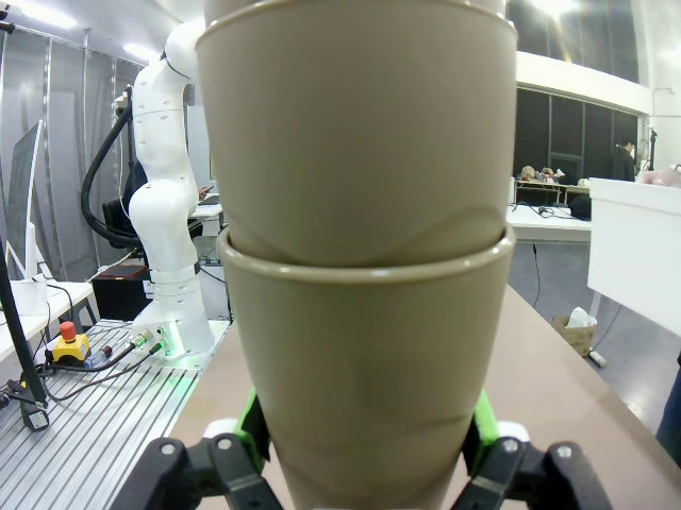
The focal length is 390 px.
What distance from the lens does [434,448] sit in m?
0.096

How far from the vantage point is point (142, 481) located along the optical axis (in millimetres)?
74

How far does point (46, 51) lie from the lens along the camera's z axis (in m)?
2.191

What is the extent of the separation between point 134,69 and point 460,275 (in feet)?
17.103

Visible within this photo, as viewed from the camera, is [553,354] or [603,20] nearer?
[553,354]

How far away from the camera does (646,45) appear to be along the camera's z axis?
14.222 feet

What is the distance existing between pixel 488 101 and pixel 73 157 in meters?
4.106

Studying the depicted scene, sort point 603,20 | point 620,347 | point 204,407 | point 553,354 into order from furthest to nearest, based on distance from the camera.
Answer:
point 603,20 > point 620,347 > point 553,354 > point 204,407

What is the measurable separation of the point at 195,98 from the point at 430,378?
641.0 cm

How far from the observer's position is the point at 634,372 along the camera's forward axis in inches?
71.82

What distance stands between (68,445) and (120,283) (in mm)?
1650

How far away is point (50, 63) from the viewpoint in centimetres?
231.8

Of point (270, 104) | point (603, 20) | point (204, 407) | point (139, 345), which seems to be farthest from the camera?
point (603, 20)

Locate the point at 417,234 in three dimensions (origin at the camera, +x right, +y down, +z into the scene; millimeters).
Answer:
(13, -6, 70)

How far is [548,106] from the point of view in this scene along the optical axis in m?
5.533

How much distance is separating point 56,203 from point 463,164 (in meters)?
3.887

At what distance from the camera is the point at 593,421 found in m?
0.383

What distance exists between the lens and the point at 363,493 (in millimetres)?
100

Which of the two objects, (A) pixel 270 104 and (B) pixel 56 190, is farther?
(B) pixel 56 190

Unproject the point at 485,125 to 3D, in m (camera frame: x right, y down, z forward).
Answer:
(0.027, -0.027, 0.067)

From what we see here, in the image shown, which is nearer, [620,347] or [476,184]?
[476,184]

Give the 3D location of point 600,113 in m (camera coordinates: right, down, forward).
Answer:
(4.565, -2.734, 5.477)

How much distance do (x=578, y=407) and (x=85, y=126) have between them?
4.298 metres
